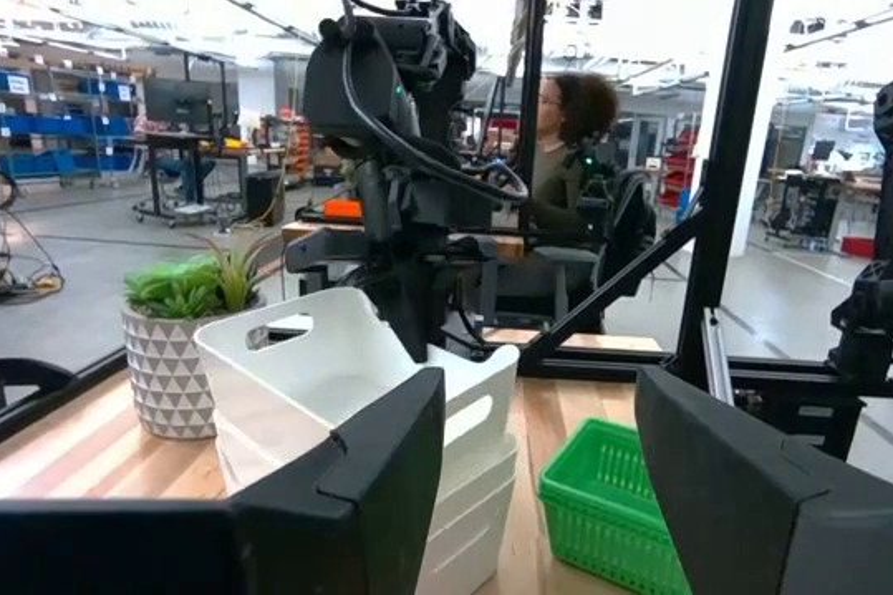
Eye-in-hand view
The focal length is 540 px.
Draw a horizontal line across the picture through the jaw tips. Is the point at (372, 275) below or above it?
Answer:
Above.
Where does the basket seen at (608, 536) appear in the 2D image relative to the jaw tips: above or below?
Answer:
Below.
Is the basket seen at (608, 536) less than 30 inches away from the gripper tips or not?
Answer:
Yes.
